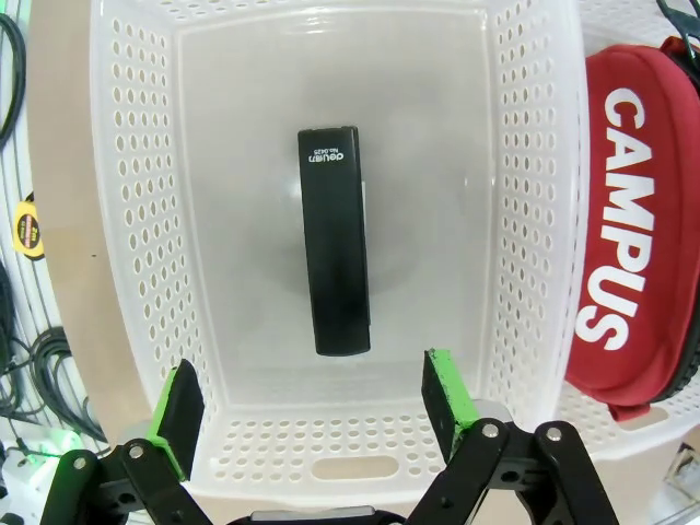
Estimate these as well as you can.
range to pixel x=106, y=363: 26.1 centimeters
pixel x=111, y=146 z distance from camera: 14.8 centimeters
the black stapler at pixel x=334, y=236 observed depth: 18.8 centimeters
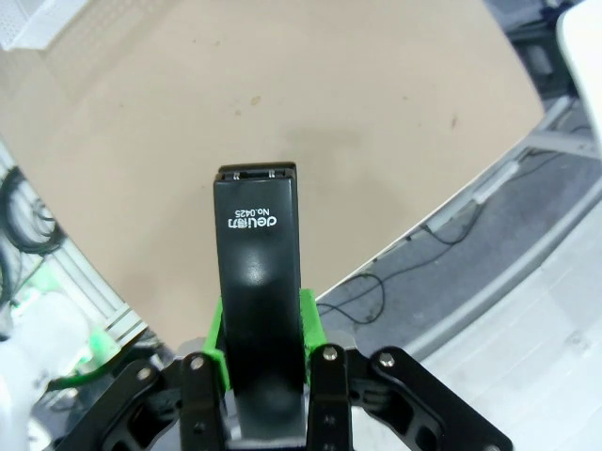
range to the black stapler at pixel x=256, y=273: 11.0 centimeters
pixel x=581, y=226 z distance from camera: 133.4 centimeters
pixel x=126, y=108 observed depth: 32.8 centimeters
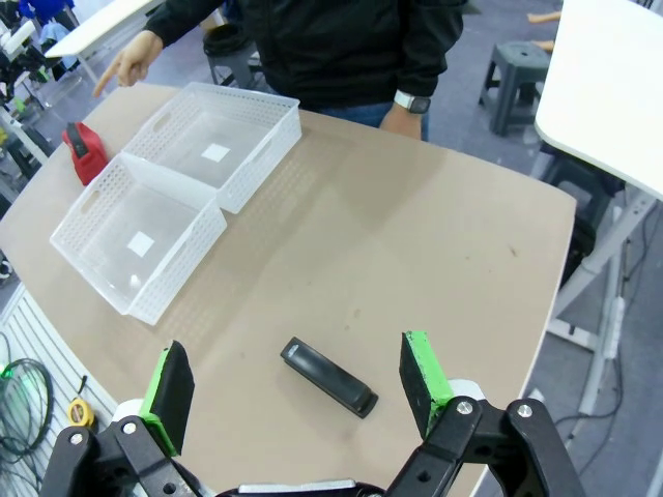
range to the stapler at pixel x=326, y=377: 38.9 centimeters
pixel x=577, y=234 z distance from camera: 117.1 centimeters
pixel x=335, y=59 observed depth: 60.3 centimeters
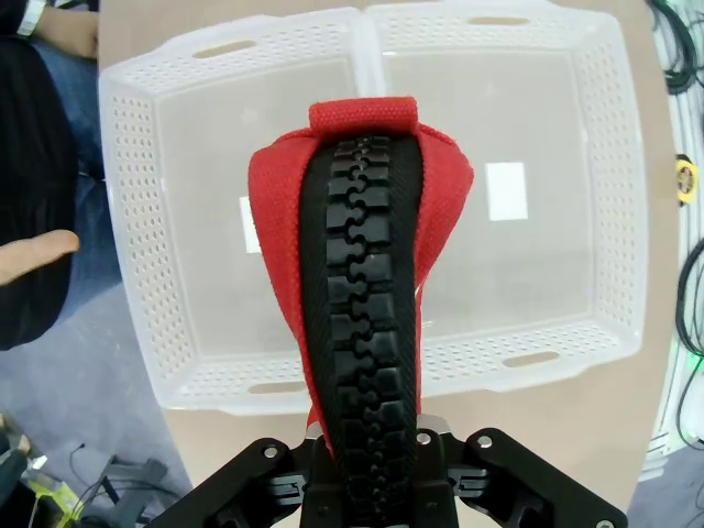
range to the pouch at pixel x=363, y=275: 8.0 centimeters
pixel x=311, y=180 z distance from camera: 9.2 centimeters
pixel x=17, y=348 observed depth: 139.7 centimeters
